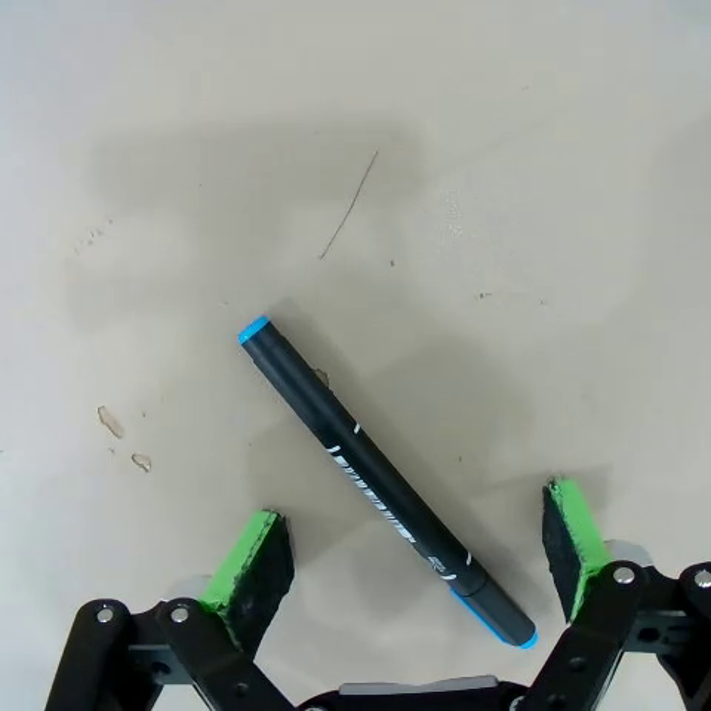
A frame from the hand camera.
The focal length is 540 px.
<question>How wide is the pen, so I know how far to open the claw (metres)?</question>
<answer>0.010</answer>
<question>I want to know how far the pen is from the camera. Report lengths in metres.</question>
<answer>0.134</answer>
